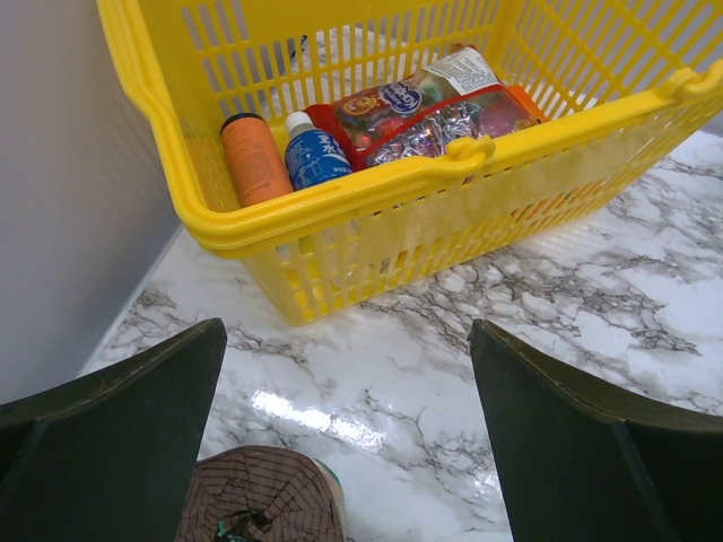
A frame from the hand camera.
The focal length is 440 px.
Prompt: Is the yellow basket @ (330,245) within a radius of 0.25 m around the gripper fingertips?
Response: yes

